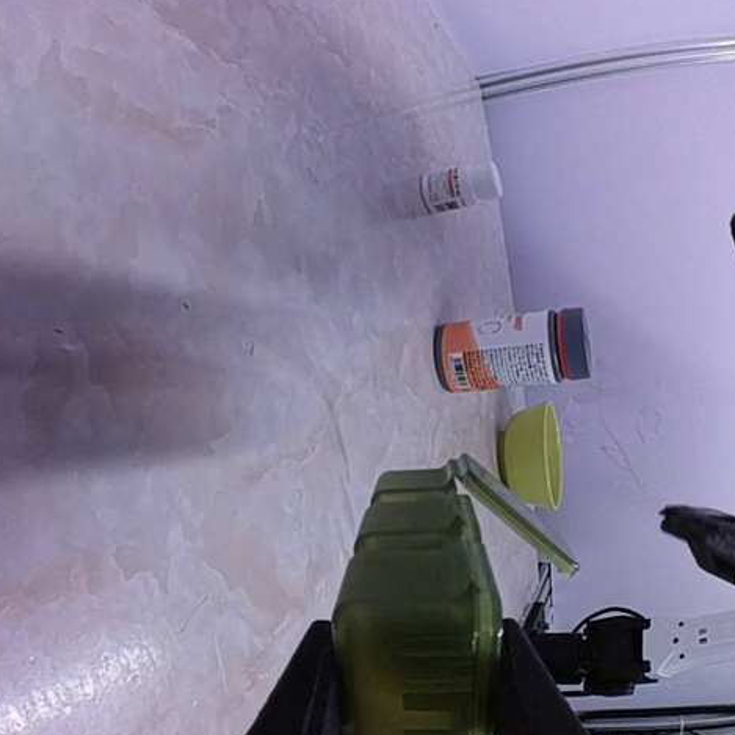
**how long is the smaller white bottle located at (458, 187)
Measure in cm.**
Roughly 6.1 cm

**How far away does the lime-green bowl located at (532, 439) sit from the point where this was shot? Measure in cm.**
Roughly 52.0 cm

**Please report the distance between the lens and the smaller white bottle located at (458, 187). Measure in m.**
Roughly 0.409 m

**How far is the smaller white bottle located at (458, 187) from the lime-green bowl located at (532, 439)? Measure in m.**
Roughly 0.248 m

